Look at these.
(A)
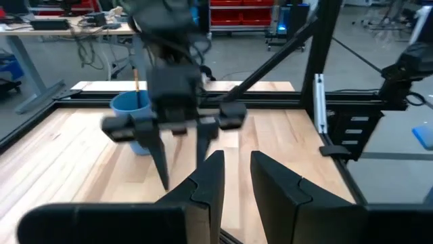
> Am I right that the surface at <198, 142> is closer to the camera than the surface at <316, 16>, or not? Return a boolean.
true
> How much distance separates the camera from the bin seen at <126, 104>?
44.6cm
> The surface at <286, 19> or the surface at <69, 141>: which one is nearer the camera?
the surface at <69, 141>
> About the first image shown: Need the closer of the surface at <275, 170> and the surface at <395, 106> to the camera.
the surface at <275, 170>
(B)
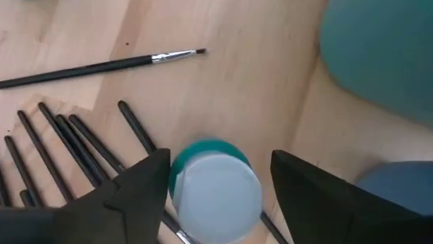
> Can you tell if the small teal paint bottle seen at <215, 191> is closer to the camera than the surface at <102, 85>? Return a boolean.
true
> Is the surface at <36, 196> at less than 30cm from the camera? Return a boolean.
true
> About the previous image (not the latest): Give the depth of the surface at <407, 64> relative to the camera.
53.6cm
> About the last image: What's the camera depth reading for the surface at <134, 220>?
6.4cm
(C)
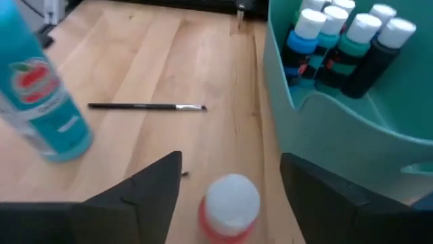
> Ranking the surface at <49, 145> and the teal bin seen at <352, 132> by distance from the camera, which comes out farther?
the surface at <49, 145>
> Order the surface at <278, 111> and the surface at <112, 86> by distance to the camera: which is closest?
the surface at <278, 111>
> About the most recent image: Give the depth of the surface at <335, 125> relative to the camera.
13.5cm
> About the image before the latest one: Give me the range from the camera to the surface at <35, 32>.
16.3cm
